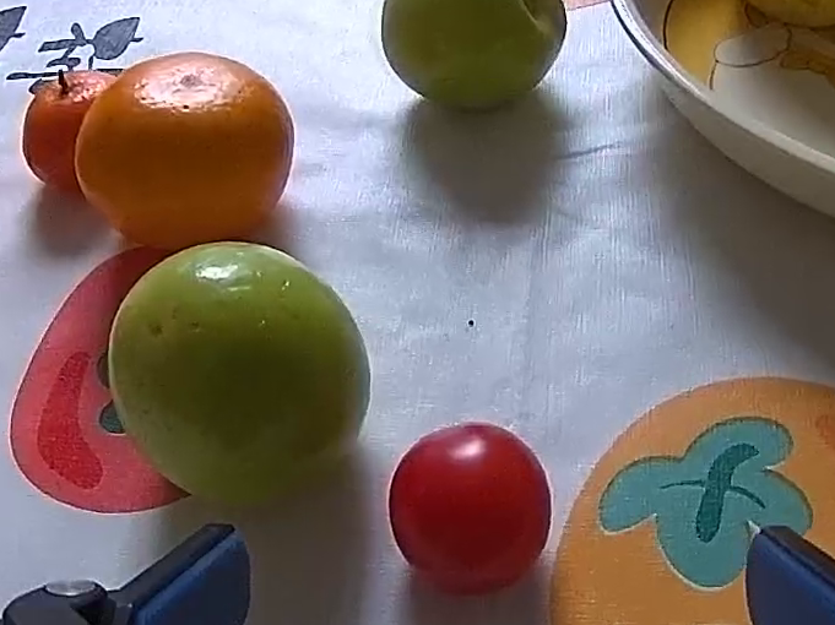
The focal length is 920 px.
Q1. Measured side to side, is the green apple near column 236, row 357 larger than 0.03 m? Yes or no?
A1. Yes

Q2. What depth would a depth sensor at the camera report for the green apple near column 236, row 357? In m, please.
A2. 0.165 m

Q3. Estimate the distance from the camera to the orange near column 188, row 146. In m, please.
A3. 0.216 m

